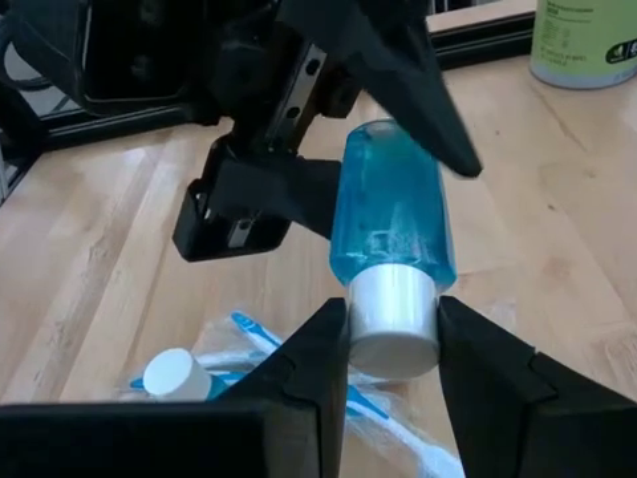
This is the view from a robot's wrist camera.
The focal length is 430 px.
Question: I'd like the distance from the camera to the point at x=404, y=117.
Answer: About 124 mm

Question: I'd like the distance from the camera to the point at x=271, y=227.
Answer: About 230 mm

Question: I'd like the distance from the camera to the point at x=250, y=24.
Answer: About 155 mm

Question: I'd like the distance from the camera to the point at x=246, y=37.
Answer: About 157 mm

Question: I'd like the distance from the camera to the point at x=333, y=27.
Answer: About 129 mm

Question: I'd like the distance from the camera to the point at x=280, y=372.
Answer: About 67 mm

